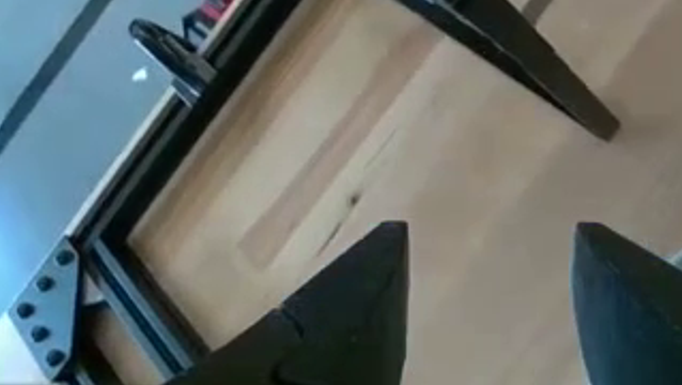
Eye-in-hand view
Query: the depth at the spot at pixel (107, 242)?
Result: around 0.441 m
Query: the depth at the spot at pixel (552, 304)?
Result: around 0.311 m
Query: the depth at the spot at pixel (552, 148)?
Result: around 0.324 m
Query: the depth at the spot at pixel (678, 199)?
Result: around 0.290 m
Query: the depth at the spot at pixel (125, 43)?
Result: around 1.806 m
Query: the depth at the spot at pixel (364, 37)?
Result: around 0.391 m
